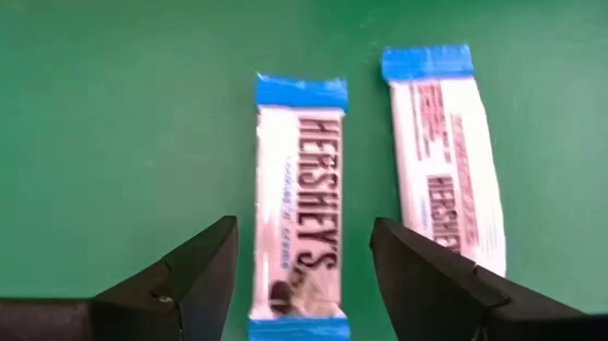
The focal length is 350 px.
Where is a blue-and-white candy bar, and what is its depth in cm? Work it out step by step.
Pixel: (300, 211)
Edge pixels: (256, 213), (341, 213)
Size in the image = 341 - 256 = 85 px
Actual size ≈ 2.8 cm
Depth = focal length · actual size / size in the image = 350 · 2.8 / 85 = 11.5 cm
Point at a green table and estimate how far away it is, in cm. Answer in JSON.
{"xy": [77, 139], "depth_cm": 12.7}
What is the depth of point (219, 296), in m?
0.084
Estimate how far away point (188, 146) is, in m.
0.126
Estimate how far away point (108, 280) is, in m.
0.120
